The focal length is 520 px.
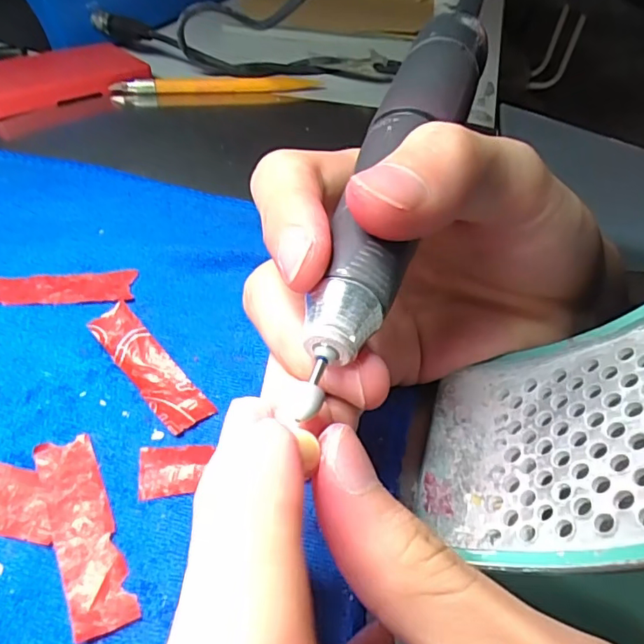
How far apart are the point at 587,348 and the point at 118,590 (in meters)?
0.151

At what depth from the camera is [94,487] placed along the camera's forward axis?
0.507 feet

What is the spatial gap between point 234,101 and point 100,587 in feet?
1.049

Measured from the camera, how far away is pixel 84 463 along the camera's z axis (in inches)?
6.26

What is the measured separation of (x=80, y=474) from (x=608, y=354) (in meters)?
0.161

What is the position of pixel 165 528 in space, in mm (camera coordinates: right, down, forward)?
(-45, 59, 150)

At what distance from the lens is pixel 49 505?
0.150 meters

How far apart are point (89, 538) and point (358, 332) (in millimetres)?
97

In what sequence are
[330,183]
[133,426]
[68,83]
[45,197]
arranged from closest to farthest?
1. [330,183]
2. [133,426]
3. [45,197]
4. [68,83]

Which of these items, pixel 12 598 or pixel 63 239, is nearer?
pixel 12 598

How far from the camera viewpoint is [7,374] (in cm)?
18.2

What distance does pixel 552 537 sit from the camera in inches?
5.18

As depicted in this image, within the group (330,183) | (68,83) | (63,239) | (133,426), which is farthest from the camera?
(68,83)

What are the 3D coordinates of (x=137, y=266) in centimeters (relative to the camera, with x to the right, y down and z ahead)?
(-7.7, -2.3, 21.9)

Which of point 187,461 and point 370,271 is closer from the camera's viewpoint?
point 370,271

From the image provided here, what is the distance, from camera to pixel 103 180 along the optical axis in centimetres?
27.1

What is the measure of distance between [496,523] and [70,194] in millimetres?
238

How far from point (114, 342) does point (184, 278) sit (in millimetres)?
44

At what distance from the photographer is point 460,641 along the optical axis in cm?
9.0

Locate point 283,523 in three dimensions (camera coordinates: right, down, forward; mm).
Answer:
(-5, 28, 71)

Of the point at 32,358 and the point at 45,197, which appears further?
the point at 45,197

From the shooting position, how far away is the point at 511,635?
0.089 metres

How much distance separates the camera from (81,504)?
0.150 m
